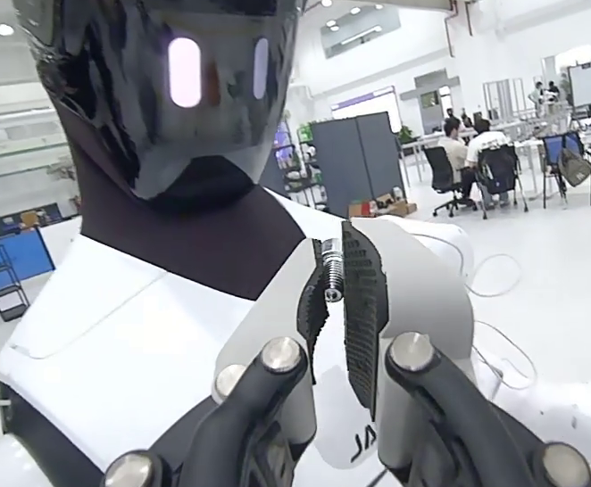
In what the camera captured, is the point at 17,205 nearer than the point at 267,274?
No

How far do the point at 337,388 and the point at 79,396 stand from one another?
140 mm

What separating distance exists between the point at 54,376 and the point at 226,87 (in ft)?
0.628

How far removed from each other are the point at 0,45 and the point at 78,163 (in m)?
6.887

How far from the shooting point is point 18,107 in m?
5.910

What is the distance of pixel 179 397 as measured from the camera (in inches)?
9.75

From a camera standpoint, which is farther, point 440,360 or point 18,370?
point 18,370

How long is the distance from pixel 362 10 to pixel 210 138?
6769mm

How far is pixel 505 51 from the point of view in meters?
6.239

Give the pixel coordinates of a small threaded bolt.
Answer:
(333, 267)

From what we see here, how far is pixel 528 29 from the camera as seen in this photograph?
6.102 m

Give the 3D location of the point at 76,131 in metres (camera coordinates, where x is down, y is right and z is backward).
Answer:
(-0.068, -0.135, -0.290)

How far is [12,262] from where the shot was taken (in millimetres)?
5137

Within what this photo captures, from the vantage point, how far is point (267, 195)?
0.370m

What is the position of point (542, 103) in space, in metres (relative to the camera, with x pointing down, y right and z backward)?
(-1.930, 3.300, -5.373)

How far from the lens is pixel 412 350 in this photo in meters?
0.083

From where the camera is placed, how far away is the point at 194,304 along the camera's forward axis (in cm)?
27.7
